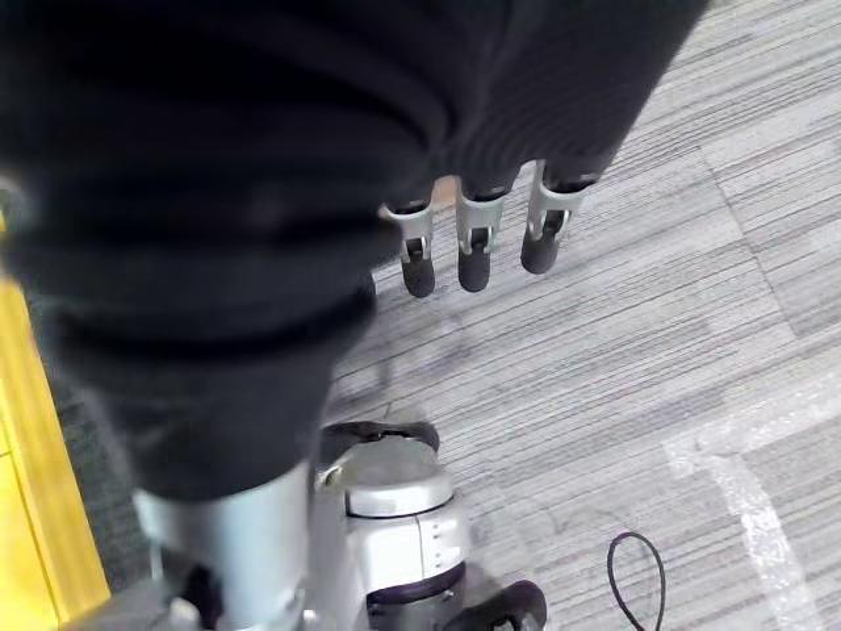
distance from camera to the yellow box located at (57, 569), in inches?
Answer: About 17.0 inches
